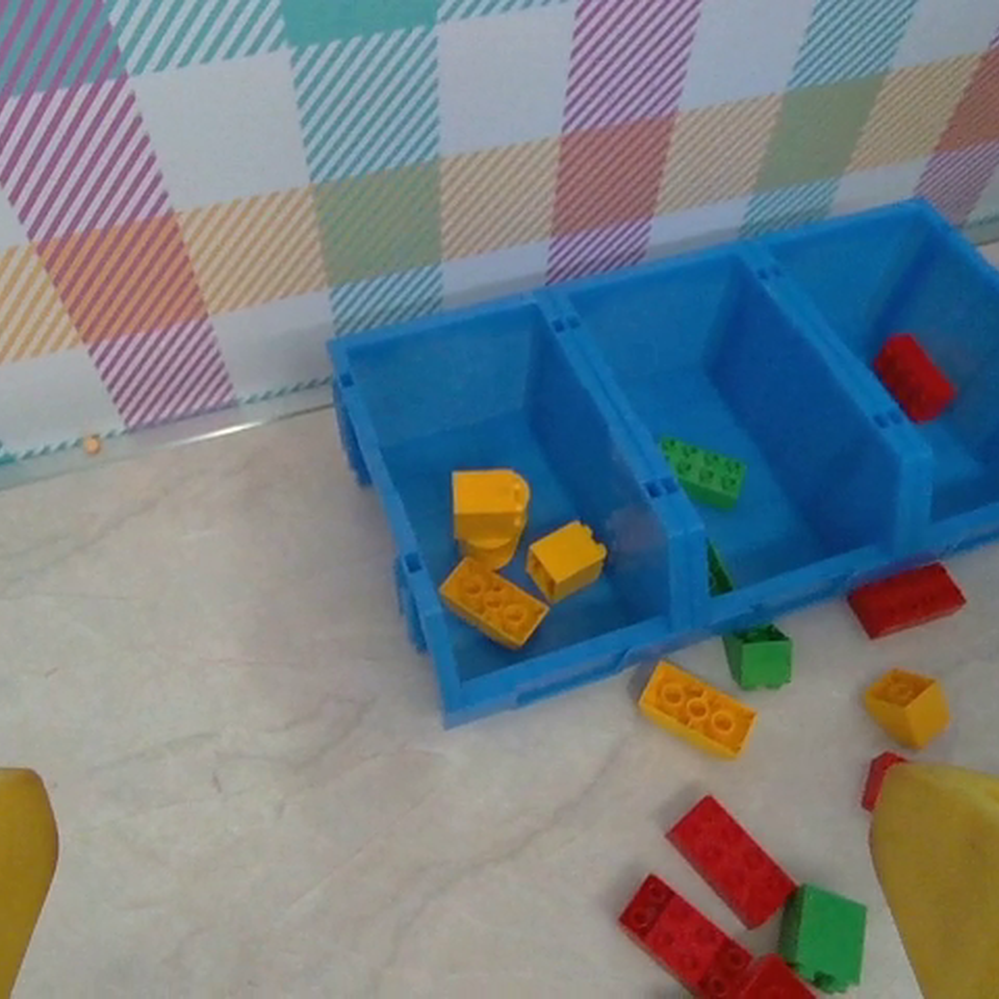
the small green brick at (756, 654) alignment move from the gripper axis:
right by 185 mm, down by 230 mm
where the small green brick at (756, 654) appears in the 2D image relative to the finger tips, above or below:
above
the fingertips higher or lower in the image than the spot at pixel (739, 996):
higher
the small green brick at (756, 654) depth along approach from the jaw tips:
339 mm
